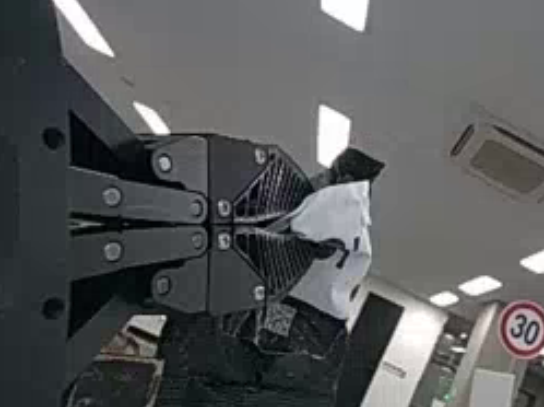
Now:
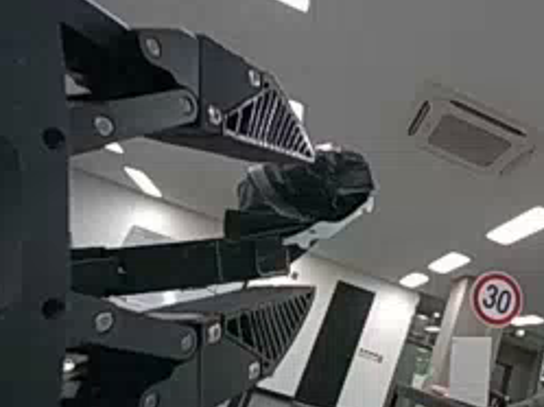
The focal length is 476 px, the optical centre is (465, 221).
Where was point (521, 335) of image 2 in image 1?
out of view
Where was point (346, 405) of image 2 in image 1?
out of view
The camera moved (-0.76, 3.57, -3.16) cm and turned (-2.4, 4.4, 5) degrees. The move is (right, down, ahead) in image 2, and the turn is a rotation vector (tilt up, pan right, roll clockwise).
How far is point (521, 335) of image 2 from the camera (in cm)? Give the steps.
In image 1: out of view, so can't triangulate
Estimated depth ≈ 801.0 cm
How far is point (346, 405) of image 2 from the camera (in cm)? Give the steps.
In image 1: out of view, so can't triangulate
Estimated depth ≈ 699.4 cm
